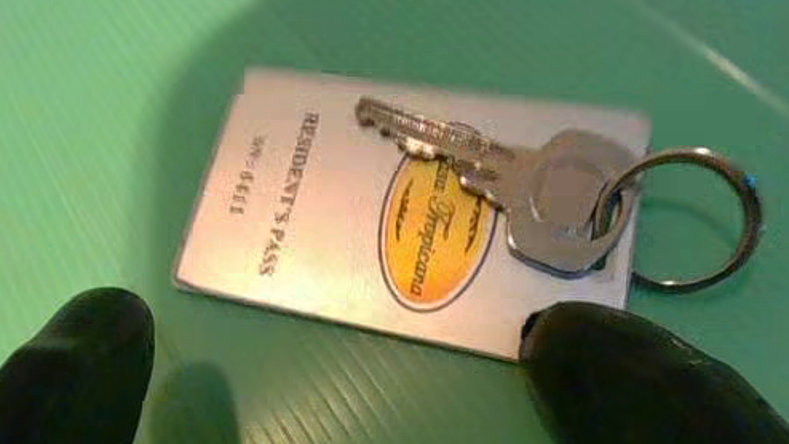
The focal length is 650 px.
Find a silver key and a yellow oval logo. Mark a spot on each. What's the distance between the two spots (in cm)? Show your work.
Silver key: pixel (545, 189), depth ≈ 11.1 cm
Yellow oval logo: pixel (435, 225), depth ≈ 11.6 cm
Offset across the image ≈ 1.9 cm
Depth offset = 11.6 - 11.1 = 0.5 cm
Total distance = √(offset across the image² + depth offset²) = √(1.9² + 0.5²) = 2.0 cm
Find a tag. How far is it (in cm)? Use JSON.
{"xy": [318, 224], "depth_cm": 12.0}
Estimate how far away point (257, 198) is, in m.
0.12
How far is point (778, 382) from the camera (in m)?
0.10
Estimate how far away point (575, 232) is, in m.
0.11
